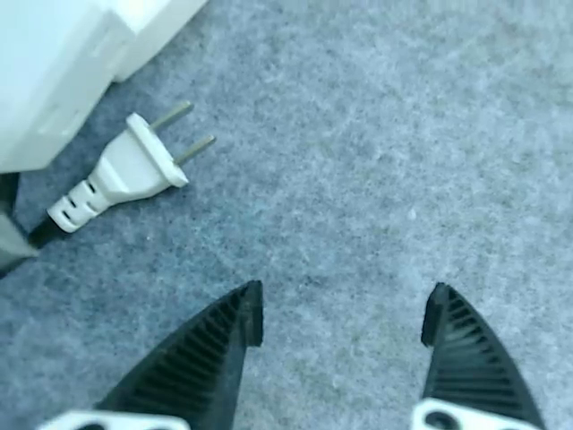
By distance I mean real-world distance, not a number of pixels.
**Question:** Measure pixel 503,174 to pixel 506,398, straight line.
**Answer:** 81 mm

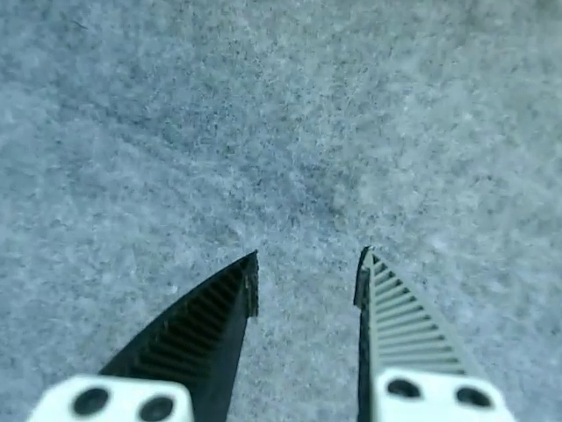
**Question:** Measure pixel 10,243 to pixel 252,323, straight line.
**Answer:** 86 mm

